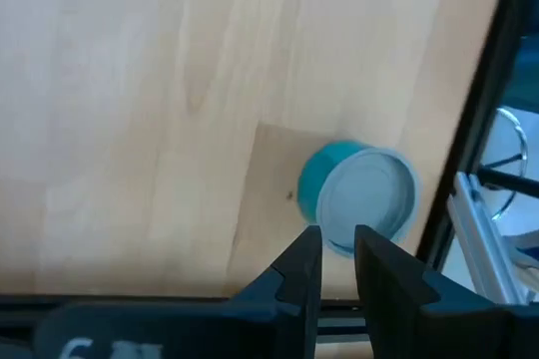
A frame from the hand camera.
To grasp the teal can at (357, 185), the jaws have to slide right.
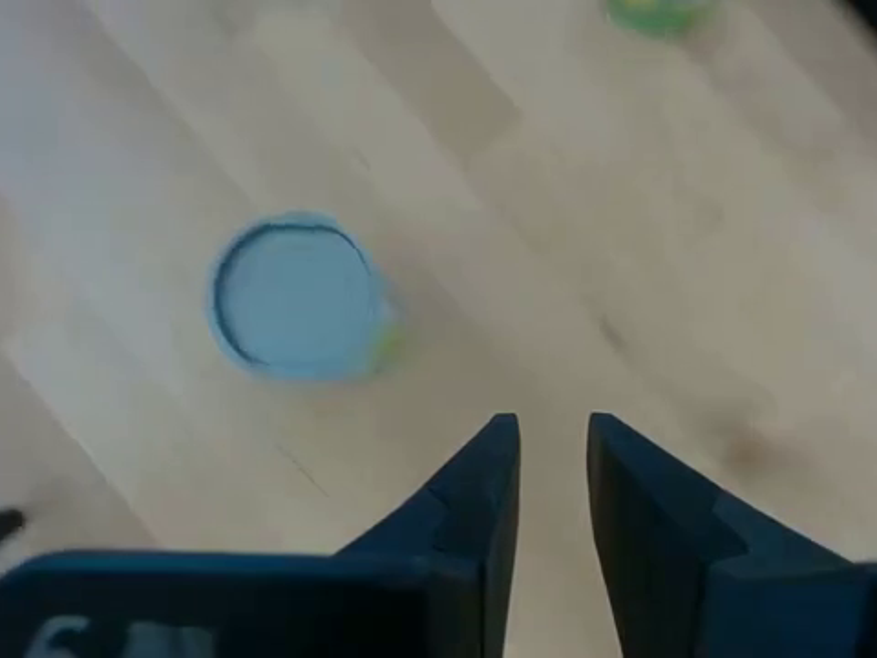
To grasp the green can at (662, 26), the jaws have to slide right.
